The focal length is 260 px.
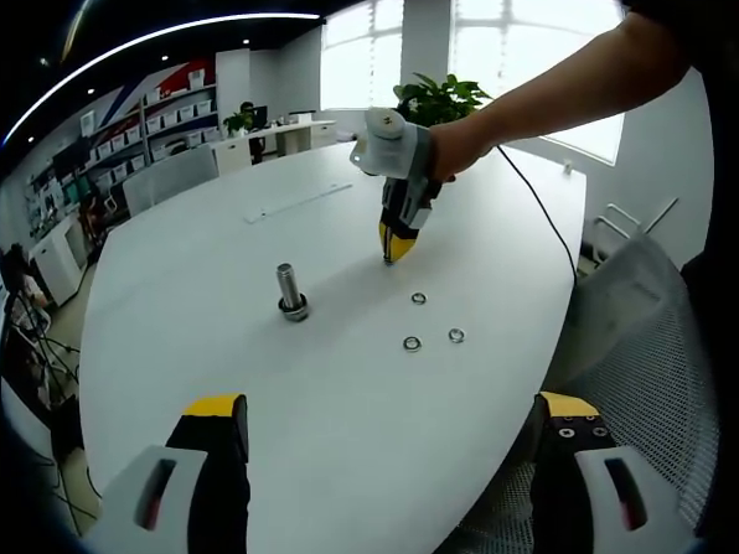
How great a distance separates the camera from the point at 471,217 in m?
0.52

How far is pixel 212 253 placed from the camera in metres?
0.42

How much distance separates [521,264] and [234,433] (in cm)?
43.4

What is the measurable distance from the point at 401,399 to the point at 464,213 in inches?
17.38

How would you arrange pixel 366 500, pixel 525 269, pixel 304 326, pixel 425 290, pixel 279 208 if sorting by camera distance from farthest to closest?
pixel 279 208 → pixel 525 269 → pixel 425 290 → pixel 304 326 → pixel 366 500

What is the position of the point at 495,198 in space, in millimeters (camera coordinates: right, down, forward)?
(337, -214, 630)

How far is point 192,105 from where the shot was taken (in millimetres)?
2932

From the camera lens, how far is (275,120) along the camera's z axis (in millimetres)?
2961

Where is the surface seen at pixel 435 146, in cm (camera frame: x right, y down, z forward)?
(7.3, -14.7, 26.3)

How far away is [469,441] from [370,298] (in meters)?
0.20

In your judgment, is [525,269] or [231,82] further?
[231,82]

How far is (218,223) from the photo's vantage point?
20.60 inches

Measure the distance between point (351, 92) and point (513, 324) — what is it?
3863 millimetres

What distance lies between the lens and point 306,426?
194mm

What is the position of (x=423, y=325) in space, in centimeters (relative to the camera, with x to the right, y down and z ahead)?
(6.0, 5.4, 28.6)

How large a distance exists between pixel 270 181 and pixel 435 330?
71.5 cm

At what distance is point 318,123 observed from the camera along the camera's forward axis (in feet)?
8.74

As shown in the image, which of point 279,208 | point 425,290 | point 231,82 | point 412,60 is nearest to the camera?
point 425,290

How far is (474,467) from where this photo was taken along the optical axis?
6.20 inches

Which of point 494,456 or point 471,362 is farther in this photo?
point 471,362

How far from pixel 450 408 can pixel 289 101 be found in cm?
511.8

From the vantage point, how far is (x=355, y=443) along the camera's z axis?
0.600ft

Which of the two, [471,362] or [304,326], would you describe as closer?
[471,362]
